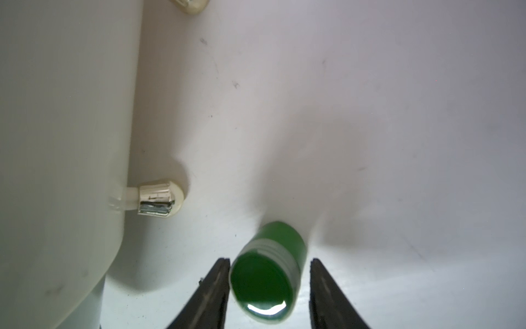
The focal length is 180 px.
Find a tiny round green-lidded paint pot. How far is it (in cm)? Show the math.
Position in the image: (267, 266)
Edge pixels: (235, 259), (300, 280)
Size in pixels = √((300 − 235)² + (280 − 259)²) = 68 px
Real size ≈ 2.9 cm
Depth = focal length × real size / size in pixels = 180 × 2.9 / 68 = 7.7 cm
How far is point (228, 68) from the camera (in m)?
0.11
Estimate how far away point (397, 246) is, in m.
0.09
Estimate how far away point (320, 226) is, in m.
0.10
